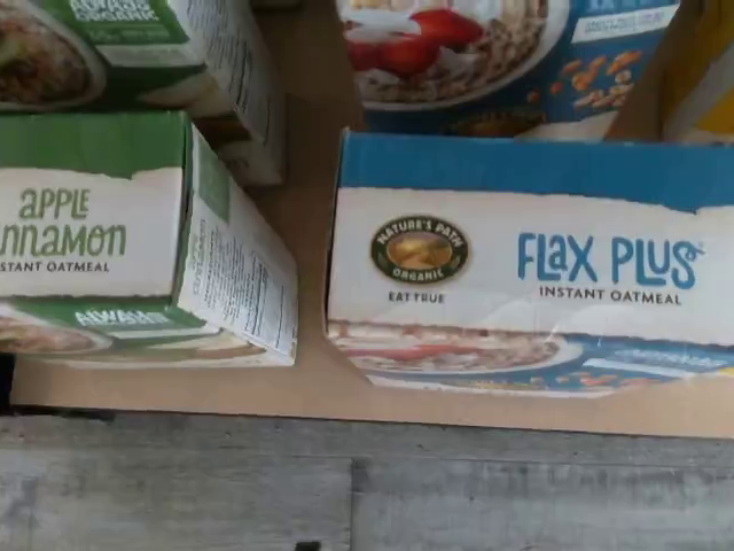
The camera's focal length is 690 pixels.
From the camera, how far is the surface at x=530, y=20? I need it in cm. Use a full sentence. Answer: The estimated depth of the surface at x=530, y=20 from the camera is 25.0 cm.
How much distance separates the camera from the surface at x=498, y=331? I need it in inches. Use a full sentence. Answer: The surface at x=498, y=331 sits 7.9 in from the camera.
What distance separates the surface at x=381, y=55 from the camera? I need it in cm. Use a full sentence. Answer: The depth of the surface at x=381, y=55 is 26.8 cm.
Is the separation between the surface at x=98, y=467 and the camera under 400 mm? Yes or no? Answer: no
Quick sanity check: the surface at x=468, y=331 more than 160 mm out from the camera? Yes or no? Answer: yes
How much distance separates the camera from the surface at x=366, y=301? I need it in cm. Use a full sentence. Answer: In this image, the depth of the surface at x=366, y=301 is roughly 20.5 cm.
